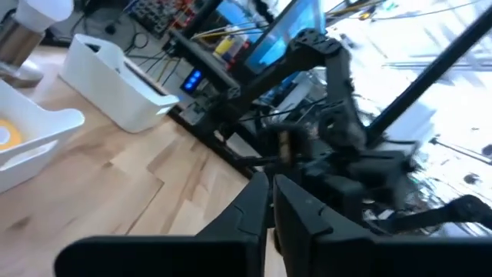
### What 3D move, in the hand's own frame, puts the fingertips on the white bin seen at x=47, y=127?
left: 23.3 centimeters, down: 2.3 centimeters, forward: 16.4 centimeters

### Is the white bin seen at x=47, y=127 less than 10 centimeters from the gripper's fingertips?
no

